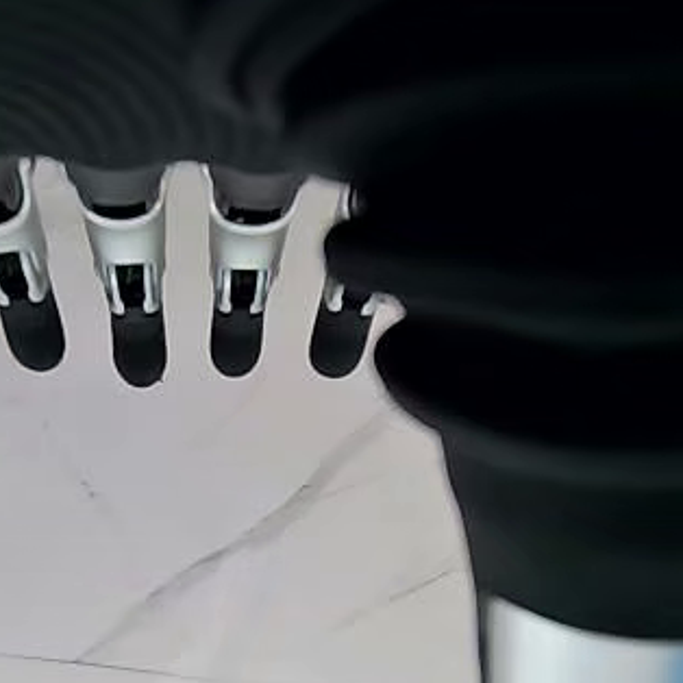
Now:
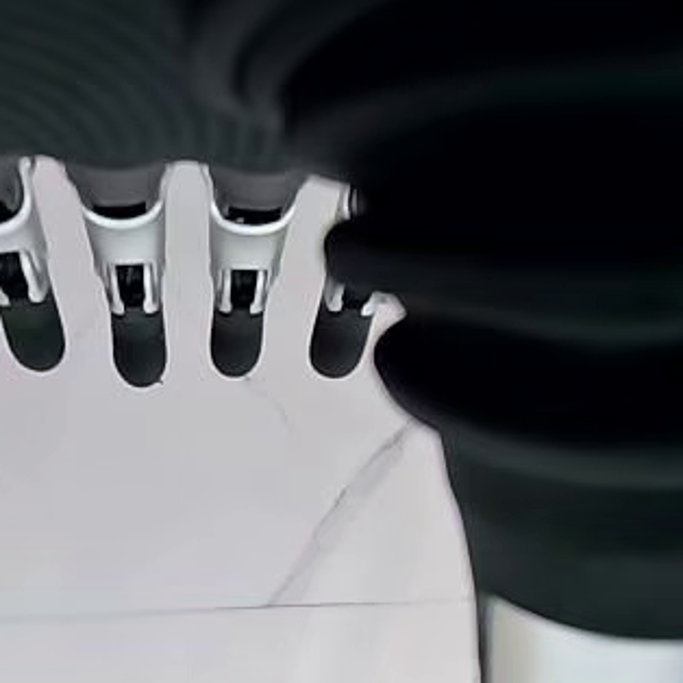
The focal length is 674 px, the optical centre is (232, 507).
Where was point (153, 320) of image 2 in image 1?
on the gripper
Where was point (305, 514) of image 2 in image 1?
[123, 596]
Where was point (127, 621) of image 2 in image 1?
out of view
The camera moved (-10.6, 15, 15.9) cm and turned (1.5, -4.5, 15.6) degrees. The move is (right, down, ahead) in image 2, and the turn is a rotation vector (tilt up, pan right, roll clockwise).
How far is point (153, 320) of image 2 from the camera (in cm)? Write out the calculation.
Match in image 1: it moves with the camera, so can't triangulate
Estimated depth ≈ 15.4 cm
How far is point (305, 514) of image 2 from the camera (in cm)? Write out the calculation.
Match in image 1: (123, 596)
Lens distortion: small
With the camera's turn undone = (123, 596) rotated by (-1.5, 4.5, -15.6) degrees = (206, 632)
Shift in y = 632 - 514 = 118 px
Pixels from centre = 632 - 507 = 125 px
Depth = (focal length × move down - pixels from centre × move ahead) / shift = (674 × 15 - 125 × 15.9) / 118 = (10110 - 1987.5) / 118 = 8122.5 / 118 = 68.8 cm
